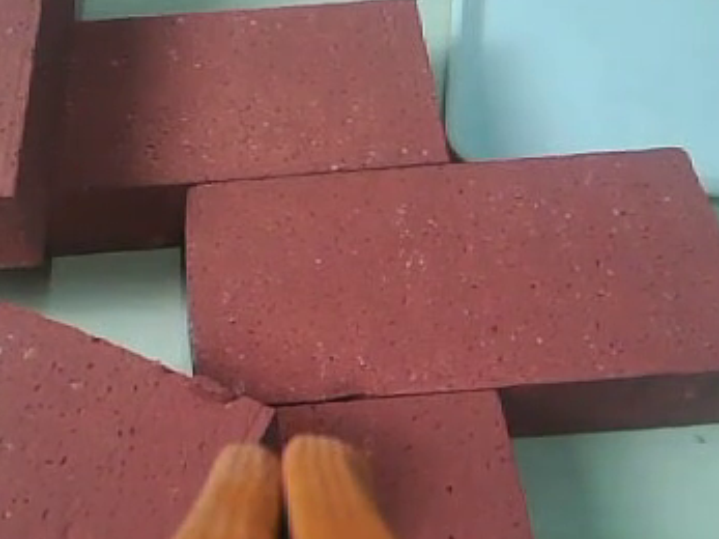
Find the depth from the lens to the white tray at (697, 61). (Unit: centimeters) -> 59.0 cm or so.
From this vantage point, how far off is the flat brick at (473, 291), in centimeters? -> 43.9 cm or so.
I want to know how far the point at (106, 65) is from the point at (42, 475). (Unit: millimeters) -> That's roughly 249 mm.
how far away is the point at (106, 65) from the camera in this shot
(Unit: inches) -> Somewhere near 20.2 in.
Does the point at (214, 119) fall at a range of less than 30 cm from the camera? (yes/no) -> no
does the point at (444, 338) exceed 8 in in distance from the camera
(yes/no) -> yes
